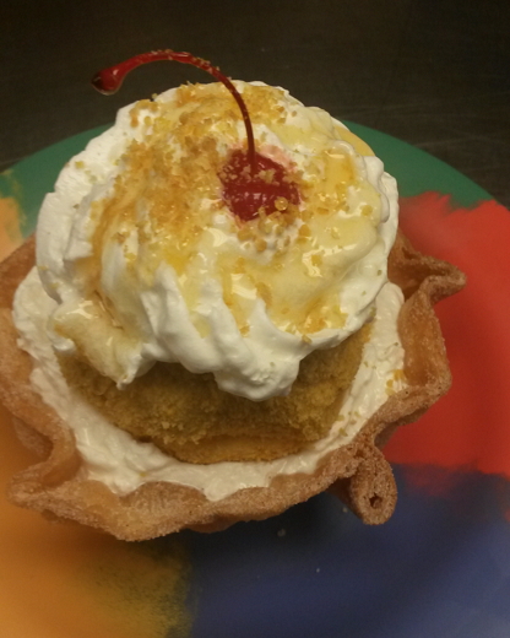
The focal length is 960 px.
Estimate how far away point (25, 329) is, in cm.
29.0
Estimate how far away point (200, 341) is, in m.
0.23
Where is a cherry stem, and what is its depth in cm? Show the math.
Pixel: (123, 69)
Endpoints: (104, 69), (249, 115)
Size in the image = √((249 - 104)² + (115 - 69)²) = 152 px
True size ≈ 3.5 cm
Depth = focal length · true size / size in the image = 960 · 3.5 / 152 = 22.1 cm
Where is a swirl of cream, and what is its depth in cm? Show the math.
Pixel: (199, 254)
Endpoints: (39, 269), (397, 212)
Size in the image = √((397 - 39)² + (269 - 212)²) = 363 px
True size ≈ 9.1 cm
Depth = focal length · true size / size in the image = 960 · 9.1 / 363 = 24.1 cm
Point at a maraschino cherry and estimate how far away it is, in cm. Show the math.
Pixel: (242, 167)
Endpoints: (136, 57), (283, 206)
Size in the image = √((283 - 136)² + (206 - 57)²) = 209 px
True size ≈ 5.2 cm
Depth = focal length · true size / size in the image = 960 · 5.2 / 209 = 23.9 cm
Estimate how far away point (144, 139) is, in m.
0.26
